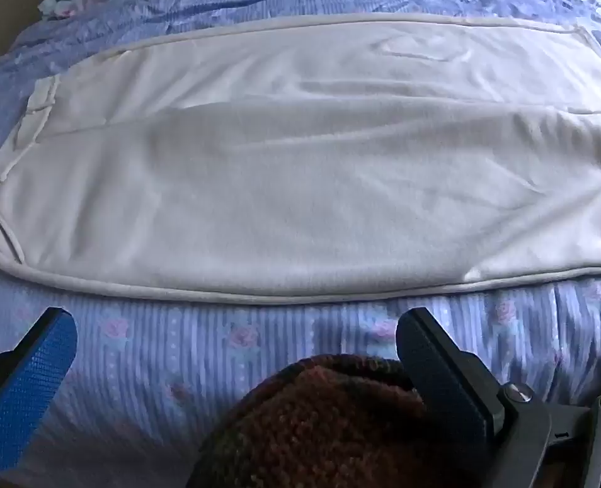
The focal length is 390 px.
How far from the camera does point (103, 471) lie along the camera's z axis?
0.304 metres

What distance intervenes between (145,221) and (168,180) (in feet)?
0.151

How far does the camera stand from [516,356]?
26.1 cm

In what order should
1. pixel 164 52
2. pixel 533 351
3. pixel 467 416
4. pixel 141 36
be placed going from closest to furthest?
pixel 467 416 → pixel 533 351 → pixel 164 52 → pixel 141 36

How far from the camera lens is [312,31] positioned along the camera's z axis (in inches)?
18.52

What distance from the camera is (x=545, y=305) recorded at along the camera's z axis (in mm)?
269

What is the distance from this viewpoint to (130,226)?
30.8 cm

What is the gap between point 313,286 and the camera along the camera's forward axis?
11.05 inches

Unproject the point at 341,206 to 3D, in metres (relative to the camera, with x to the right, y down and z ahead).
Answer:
(0.033, -0.030, 0.312)

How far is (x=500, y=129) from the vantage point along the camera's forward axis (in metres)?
0.324

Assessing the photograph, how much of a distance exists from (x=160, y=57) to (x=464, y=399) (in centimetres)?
53.3

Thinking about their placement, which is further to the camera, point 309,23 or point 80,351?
point 309,23

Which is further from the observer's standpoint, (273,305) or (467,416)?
(273,305)

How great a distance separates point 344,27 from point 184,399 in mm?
488

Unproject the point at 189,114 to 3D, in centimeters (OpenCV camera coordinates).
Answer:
(-10.8, -12.8, 35.6)

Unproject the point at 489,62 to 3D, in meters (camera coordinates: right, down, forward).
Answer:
(0.260, -0.226, 0.425)

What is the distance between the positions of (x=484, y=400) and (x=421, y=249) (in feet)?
0.742

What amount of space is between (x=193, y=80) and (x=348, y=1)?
311 millimetres

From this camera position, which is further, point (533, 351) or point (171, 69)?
point (171, 69)

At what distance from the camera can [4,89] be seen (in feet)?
1.713

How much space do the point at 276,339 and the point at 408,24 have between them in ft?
1.528

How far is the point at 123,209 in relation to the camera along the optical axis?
31.7cm

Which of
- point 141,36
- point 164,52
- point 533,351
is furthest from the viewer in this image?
point 141,36
